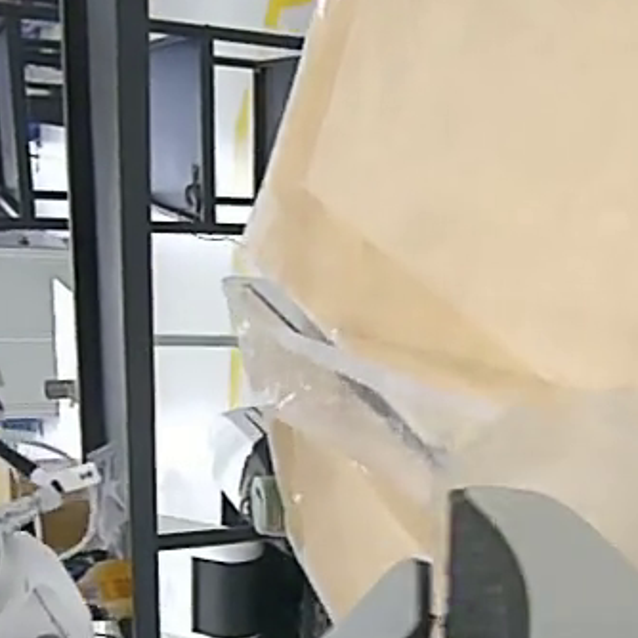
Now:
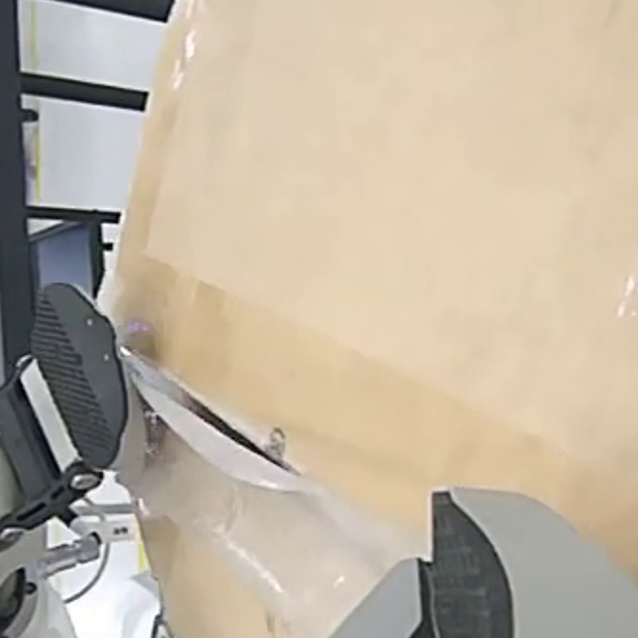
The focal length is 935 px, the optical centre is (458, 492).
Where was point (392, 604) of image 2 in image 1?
moved
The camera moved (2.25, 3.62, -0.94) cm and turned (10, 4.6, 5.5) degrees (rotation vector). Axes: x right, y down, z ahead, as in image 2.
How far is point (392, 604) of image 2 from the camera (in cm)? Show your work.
Match in image 1: it moved, so can't triangulate
Estimated depth ≈ 11.2 cm
